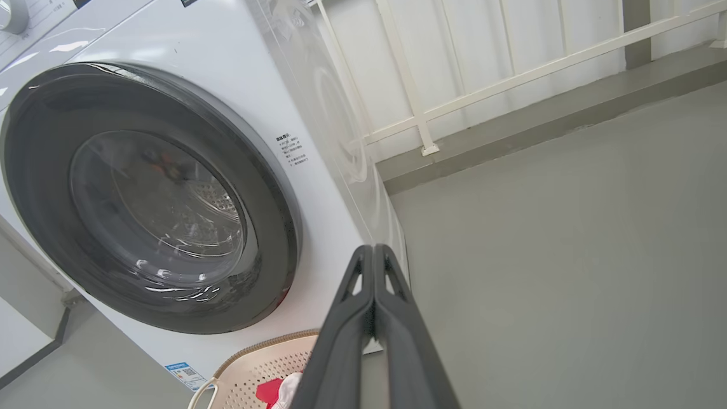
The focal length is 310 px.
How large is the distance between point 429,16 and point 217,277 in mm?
1286

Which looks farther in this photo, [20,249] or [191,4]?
[20,249]

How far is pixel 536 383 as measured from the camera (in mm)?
490

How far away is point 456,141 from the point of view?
4.746ft

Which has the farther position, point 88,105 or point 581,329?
point 581,329

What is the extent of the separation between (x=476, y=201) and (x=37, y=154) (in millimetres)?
1085

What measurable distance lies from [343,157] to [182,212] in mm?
319

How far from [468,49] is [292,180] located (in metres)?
1.194

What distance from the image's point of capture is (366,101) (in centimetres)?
146.9

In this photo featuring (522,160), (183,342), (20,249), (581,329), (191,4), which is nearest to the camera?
(191,4)

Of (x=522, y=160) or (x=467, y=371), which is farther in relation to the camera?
(x=522, y=160)

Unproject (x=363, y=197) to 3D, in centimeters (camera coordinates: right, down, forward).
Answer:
(-0.2, -1.4, 62.8)

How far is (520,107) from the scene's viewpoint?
4.830 ft

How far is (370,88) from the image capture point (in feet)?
4.734

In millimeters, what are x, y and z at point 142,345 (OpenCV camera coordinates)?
(-524, 333, 700)

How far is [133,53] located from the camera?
41.5 centimetres

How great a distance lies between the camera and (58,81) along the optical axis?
0.398m

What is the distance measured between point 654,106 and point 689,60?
0.920 feet

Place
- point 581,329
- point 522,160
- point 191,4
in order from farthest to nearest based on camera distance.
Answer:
point 522,160
point 581,329
point 191,4

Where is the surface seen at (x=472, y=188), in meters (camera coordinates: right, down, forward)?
(0.406, -0.057, 1.176)

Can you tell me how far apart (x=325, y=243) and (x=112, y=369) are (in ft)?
3.774

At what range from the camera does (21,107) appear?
422 mm

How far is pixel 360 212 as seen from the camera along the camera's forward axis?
1.853 feet
